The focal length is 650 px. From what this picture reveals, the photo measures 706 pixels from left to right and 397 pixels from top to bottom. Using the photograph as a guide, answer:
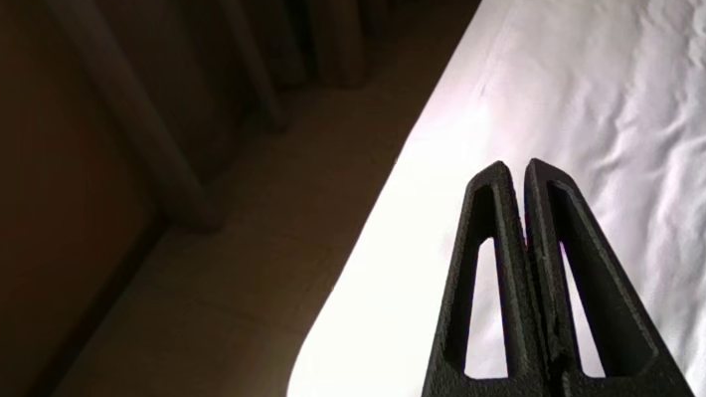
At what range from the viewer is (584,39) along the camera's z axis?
81.4cm

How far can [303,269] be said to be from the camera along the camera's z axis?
4.425ft

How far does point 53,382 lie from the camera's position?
1.23m

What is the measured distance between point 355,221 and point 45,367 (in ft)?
2.03

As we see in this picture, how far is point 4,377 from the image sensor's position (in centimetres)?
113.2

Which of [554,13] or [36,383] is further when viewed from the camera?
[36,383]

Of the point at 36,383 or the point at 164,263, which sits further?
the point at 164,263

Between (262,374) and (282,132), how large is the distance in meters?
0.60

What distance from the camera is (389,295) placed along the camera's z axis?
63.1 centimetres

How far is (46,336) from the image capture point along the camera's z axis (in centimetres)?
117.4

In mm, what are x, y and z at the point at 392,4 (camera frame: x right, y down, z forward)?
(114, -543, 1800)

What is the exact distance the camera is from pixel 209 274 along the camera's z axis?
1378mm

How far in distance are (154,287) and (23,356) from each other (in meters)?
0.27

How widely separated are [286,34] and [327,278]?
0.53 metres

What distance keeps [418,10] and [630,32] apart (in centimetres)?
103.8

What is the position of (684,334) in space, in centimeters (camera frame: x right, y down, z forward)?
(31.5, 13.0, 56.2)

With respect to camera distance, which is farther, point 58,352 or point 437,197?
point 58,352

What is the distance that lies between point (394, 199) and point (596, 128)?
0.26 meters

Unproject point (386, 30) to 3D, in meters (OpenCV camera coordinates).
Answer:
(0.095, -0.456, 1.749)

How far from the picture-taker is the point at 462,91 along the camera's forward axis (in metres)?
0.79

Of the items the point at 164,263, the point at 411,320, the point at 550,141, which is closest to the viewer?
the point at 411,320

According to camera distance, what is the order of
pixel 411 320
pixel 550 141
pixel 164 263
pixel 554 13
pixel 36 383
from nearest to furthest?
pixel 411 320, pixel 550 141, pixel 554 13, pixel 36 383, pixel 164 263

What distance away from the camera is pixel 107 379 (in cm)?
126.6
